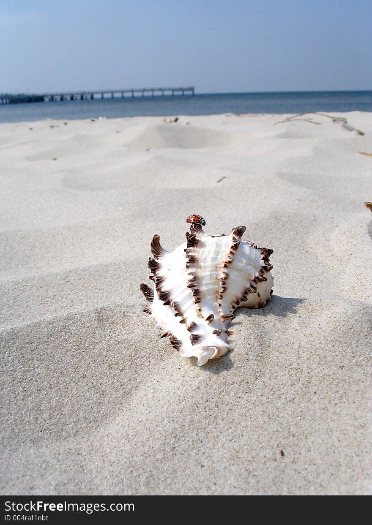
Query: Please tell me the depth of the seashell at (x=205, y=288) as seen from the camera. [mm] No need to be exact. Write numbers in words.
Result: three hundred nine millimetres
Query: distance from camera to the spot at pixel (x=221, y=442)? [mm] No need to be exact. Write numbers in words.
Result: two hundred seventy-six millimetres
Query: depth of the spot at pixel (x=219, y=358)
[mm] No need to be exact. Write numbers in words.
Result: three hundred three millimetres
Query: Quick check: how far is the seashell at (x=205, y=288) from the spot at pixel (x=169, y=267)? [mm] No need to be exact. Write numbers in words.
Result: twenty-two millimetres
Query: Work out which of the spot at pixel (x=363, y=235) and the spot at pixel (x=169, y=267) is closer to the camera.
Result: the spot at pixel (x=169, y=267)
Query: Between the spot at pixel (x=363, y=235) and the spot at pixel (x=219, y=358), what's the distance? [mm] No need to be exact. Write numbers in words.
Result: one hundred eighty-six millimetres
